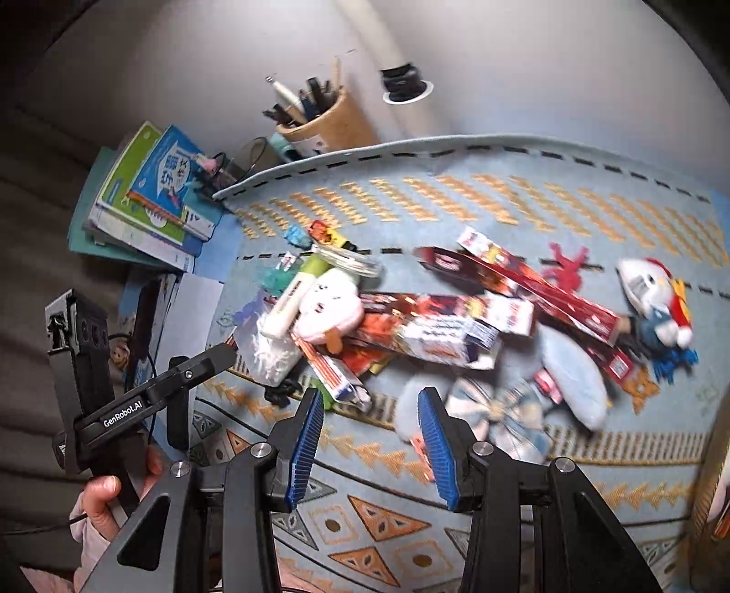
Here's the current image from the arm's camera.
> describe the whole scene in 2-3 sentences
A table with a patterned light blue cloth has a messy pile of small boxes, packets, soft toys and little figures in the middle. Books and a pen holder sit toward the back left, near a pale wall. Black gripper jaws with blue pads reach in from the bottom, and a hand holds another black gripper device at the left.
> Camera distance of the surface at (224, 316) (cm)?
Approximately 38.2 centimeters
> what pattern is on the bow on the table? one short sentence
The bow has a plaid pattern.
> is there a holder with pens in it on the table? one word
Yes
